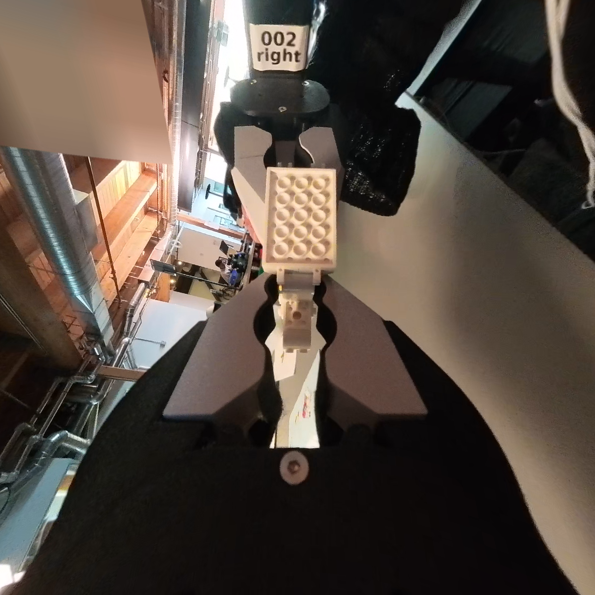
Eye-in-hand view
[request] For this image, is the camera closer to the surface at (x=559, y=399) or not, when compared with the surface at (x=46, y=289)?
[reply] Yes
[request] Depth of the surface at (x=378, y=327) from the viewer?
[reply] Roughly 92 millimeters
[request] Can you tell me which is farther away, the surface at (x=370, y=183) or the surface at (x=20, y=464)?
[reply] The surface at (x=20, y=464)
